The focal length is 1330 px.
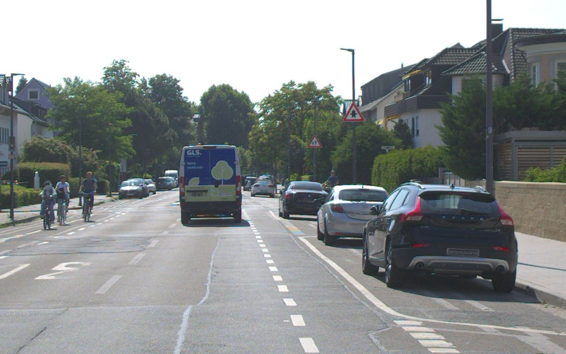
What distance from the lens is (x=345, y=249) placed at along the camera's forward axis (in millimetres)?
28555

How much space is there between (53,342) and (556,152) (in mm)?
27056

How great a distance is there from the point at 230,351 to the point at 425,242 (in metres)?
6.77

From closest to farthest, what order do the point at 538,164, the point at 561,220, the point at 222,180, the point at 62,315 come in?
the point at 62,315, the point at 561,220, the point at 538,164, the point at 222,180

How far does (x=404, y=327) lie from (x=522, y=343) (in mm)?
1461

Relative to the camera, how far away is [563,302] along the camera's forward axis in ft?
55.8

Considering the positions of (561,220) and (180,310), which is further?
(561,220)

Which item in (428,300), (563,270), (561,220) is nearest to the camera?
(428,300)

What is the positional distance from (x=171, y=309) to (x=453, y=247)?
4.40 metres

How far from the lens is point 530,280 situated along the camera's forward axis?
19697mm

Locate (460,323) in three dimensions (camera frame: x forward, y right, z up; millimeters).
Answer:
(14267, 1896, -1563)

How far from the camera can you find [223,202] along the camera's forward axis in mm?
42900

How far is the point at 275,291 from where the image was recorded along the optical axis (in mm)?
17577

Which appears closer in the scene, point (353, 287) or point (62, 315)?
point (62, 315)

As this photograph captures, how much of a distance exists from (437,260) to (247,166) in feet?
83.2

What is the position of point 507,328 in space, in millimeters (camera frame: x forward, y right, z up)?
(14016, 2361, -1580)

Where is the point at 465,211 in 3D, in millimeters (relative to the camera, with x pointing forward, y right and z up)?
(17884, 2451, -464)

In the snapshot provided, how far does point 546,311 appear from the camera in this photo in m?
16.2

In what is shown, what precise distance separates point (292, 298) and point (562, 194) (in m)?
14.3

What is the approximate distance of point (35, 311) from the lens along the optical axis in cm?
1524

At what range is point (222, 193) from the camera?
140ft

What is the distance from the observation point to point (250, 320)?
14.2 meters

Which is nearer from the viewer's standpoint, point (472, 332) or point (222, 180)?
point (472, 332)
